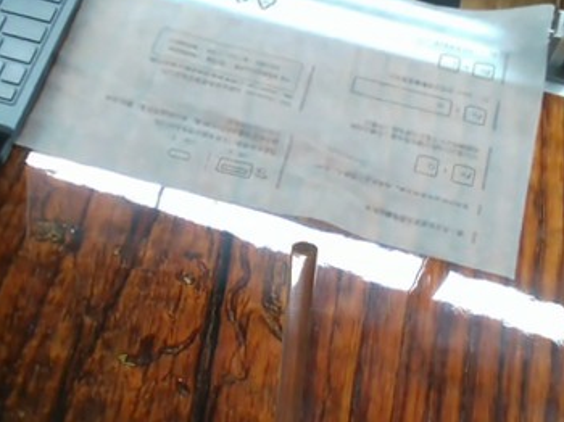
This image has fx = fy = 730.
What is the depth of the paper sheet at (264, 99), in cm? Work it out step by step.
Actual size ≈ 34.2 cm
Endpoints: (55, 67), (533, 142)
Size in pixels = sqrt((533 - 55)^2 + (142 - 67)^2) = 484 px
Distance from the camera = focal length * actual size / size in pixels = 730 * 34.2 / 484 = 51.6 cm
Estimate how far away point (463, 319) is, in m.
0.459
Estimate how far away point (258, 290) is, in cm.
45.8
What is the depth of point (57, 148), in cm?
48.8
